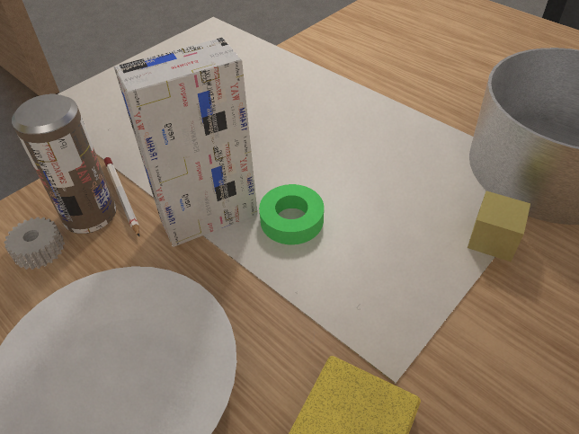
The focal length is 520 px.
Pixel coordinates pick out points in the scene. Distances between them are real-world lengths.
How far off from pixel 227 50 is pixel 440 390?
0.311 m

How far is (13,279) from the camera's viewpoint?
486mm

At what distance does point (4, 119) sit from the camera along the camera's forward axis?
210.7 centimetres

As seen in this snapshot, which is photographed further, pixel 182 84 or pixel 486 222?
pixel 486 222

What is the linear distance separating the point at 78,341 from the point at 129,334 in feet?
0.137

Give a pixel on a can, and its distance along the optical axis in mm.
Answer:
(65, 162), 449 mm

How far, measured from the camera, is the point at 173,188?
1.486 feet

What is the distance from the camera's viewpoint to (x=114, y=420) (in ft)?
1.295

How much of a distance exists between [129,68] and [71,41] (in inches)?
95.54

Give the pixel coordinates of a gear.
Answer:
(34, 243)

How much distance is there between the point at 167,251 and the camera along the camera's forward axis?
50.4 centimetres

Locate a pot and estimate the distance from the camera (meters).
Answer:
(569, 115), 0.596 meters

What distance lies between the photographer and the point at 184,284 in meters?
0.452

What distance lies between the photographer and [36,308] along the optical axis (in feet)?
1.436

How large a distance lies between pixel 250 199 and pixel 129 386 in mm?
197

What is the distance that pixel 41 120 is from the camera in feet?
1.399

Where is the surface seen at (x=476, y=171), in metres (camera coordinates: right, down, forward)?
(0.199, -0.049, 0.552)

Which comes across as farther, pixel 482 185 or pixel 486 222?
pixel 482 185

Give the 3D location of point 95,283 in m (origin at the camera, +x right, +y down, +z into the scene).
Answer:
(-0.167, 0.057, 0.457)
